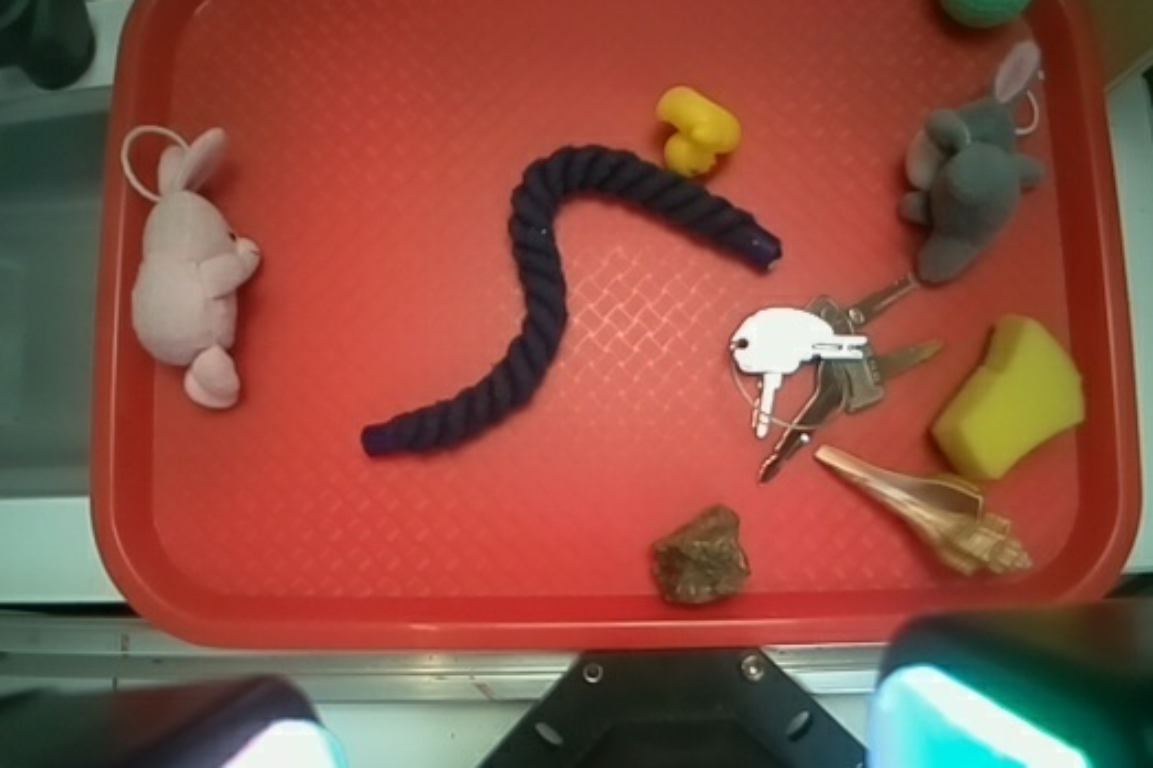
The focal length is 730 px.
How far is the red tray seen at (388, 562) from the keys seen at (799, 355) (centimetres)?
Close to 17.8 cm.
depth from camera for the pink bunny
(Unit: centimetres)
I'd estimate 26.2 cm.
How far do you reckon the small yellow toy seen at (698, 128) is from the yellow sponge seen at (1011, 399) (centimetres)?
Around 15.6 cm.
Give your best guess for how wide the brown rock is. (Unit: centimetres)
The brown rock: about 3.4 cm.
